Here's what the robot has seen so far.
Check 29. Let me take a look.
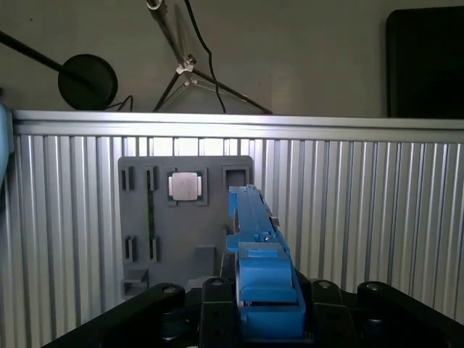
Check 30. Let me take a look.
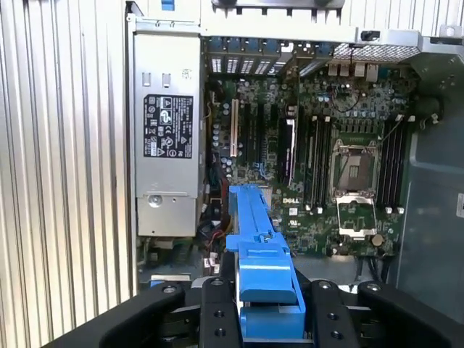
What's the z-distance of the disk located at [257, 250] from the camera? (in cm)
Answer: 11.8
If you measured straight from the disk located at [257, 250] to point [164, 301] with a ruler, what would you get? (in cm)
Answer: 4.1
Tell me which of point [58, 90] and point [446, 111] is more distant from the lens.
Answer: point [58, 90]
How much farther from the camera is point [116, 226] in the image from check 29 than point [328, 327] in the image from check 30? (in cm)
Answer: 36.8
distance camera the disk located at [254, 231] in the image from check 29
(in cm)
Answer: 14.7
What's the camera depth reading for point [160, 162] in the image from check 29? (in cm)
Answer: 43.9
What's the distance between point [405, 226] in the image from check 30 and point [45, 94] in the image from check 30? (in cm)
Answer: 63.1
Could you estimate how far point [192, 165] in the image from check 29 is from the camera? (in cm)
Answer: 44.1
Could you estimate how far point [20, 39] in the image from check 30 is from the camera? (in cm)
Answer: 44.2
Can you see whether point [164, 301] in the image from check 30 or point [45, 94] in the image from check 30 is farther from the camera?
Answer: point [45, 94] in the image from check 30
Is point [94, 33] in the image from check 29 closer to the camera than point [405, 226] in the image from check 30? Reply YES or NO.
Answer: NO.
